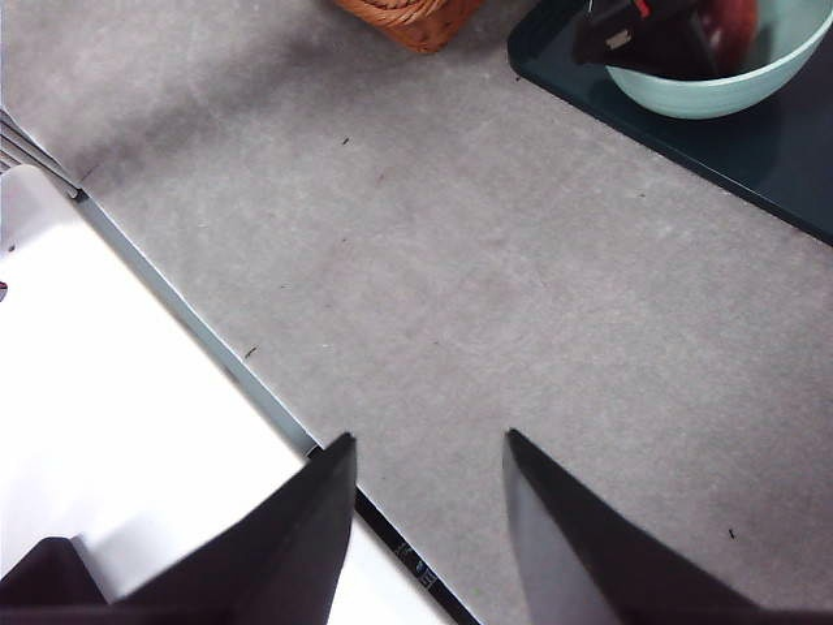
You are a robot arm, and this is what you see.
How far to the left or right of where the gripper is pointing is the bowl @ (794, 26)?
195 mm right, roughly.
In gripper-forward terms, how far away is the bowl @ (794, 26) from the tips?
About 240 mm, forward only.
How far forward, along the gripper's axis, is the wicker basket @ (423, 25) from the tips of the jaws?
304 mm along the approach axis.
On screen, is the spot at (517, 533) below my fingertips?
Yes.
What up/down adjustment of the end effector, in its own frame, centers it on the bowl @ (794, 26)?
The gripper should go 100 mm up.
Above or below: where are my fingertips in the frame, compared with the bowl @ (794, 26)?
In the frame, the fingertips are below the bowl @ (794, 26).
